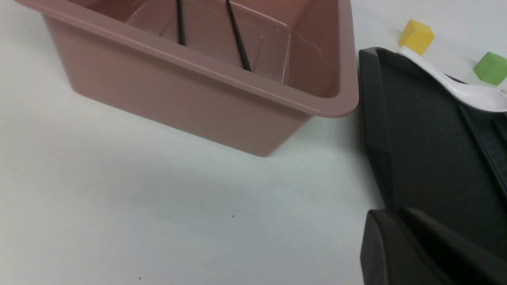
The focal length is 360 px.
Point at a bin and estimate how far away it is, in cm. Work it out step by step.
Location: (178, 95)
Opposite edges: (67, 78), (356, 78)
Size in pixels = 356 - 67 = 289 px
True size ~ 19.8 cm
Distance = focal length * true size / size in pixels = 360 * 19.8 / 289 = 24.7 cm
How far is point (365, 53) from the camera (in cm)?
41.4
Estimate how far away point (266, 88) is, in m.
0.204
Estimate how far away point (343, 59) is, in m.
0.253
